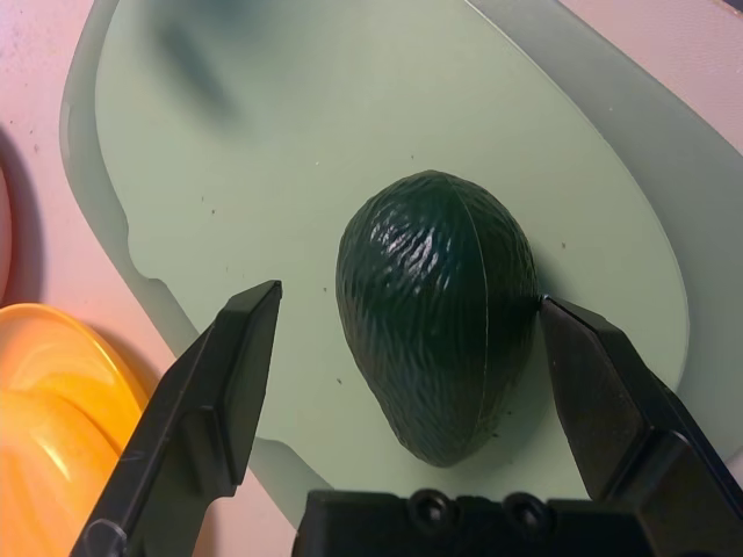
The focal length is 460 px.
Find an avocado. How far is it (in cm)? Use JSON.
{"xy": [439, 319], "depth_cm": 11.6}
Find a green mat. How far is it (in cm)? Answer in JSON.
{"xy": [279, 232], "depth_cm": 21.8}
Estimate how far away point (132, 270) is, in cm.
26.5
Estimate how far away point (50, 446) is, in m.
0.238
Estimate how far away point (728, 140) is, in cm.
13.9
